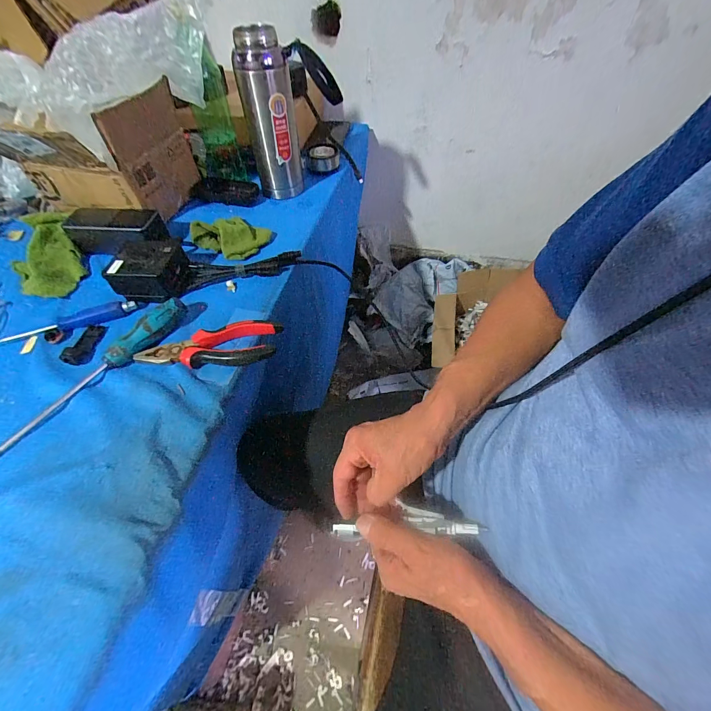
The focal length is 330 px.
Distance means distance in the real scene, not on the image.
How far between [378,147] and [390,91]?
0.108m

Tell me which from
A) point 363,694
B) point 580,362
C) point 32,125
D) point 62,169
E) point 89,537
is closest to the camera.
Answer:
point 580,362

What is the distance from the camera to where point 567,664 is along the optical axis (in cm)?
23.1

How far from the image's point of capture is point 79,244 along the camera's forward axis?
50.3 cm

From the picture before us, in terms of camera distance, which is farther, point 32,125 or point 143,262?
point 32,125

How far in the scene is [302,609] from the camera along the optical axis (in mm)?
755

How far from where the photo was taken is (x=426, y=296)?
1.070 metres

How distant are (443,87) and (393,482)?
80.6cm

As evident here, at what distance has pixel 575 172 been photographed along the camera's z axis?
0.794m

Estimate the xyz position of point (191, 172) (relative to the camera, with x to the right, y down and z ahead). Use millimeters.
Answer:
(-291, -325, 588)

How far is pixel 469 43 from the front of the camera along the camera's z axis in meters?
0.644

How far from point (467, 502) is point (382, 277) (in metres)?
0.805

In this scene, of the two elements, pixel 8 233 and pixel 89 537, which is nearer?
pixel 89 537

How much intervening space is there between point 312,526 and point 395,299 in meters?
0.686

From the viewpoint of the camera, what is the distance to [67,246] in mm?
502

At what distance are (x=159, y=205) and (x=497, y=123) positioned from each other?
0.727m

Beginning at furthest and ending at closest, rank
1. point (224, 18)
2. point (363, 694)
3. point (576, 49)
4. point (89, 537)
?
point (224, 18)
point (576, 49)
point (363, 694)
point (89, 537)

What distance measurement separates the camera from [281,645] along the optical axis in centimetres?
71.6

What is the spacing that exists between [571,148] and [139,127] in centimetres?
86.7

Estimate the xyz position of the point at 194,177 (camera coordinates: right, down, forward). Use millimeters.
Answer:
(-289, -320, 597)

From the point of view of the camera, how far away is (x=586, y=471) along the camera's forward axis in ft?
0.745

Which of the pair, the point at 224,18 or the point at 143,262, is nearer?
the point at 143,262

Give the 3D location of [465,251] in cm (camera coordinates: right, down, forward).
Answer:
(33.4, -31.6, 100.7)
